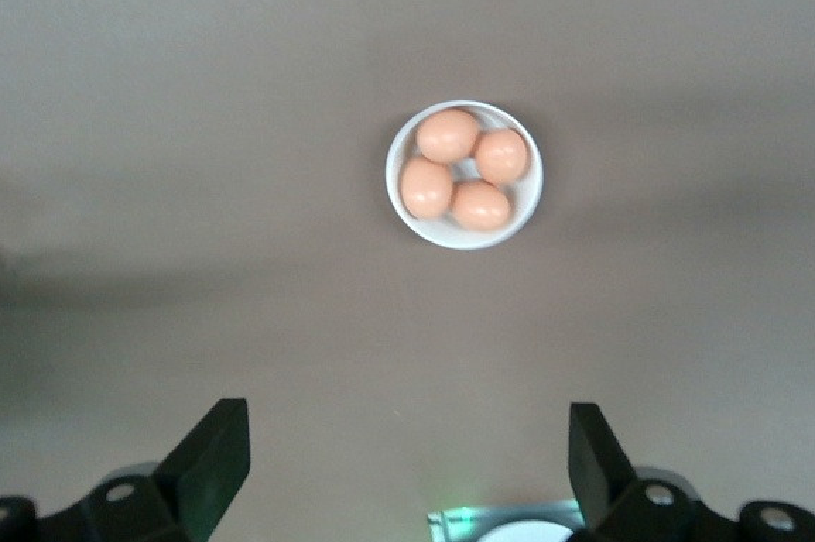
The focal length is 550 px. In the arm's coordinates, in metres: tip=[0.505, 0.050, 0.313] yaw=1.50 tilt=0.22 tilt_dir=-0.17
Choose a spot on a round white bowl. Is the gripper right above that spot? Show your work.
Round white bowl: pixel (393, 164)
Going straight down, the gripper lands at: (439, 172)
Gap right in the picture: about -0.036 m
Gap up in the picture: about 0.005 m
Picture right, in the arm's axes = (cos(yaw), sin(yaw)) = (cos(1.50), sin(1.50)) = (0.071, 0.997)
Picture up, in the arm's axes = (-sin(yaw), cos(yaw)) = (-0.997, 0.071)
Move = gap right * picture right + gap up * picture up = -0.036 * (0.071, 0.997) + 0.005 * (-0.997, 0.071) = (-0.008, -0.036) m
Target = tip + move = (0.505, 0.050) + (-0.008, -0.036) = (0.497, 0.014) m
Length of the move = sqrt((-0.008)^2 + (-0.036)^2) = 0.037 m
Lined up (within 0.02 m)? 0.037 >= 0.02, so no
